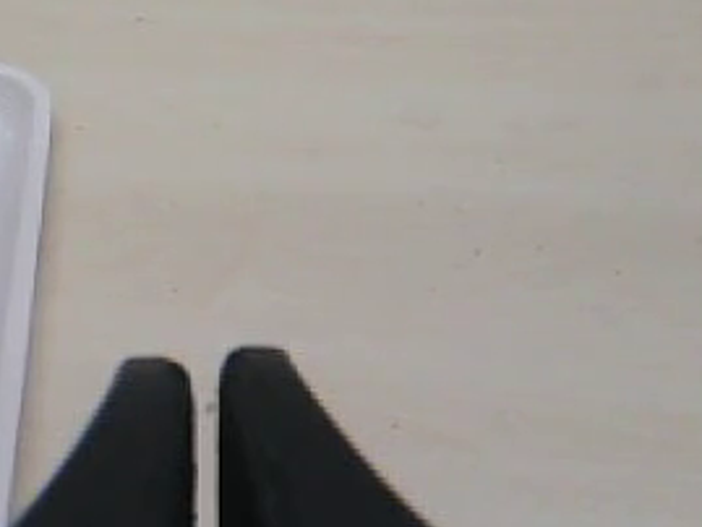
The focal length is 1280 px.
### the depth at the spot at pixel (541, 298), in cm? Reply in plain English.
Seen from the camera, the spot at pixel (541, 298) lies at a depth of 44.0 centimetres.

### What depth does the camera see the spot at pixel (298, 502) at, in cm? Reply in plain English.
The camera sees the spot at pixel (298, 502) at a depth of 8.9 centimetres.

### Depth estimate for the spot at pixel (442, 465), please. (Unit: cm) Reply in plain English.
The range from the camera to the spot at pixel (442, 465) is 37.8 centimetres.

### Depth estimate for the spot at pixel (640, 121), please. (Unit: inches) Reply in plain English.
Looking through the camera, the spot at pixel (640, 121) is about 21.0 inches away.

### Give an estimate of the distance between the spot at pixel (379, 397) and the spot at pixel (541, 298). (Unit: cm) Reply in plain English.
A straight line from the spot at pixel (379, 397) to the spot at pixel (541, 298) would be 7.7 centimetres long.

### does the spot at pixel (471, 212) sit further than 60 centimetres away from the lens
No.

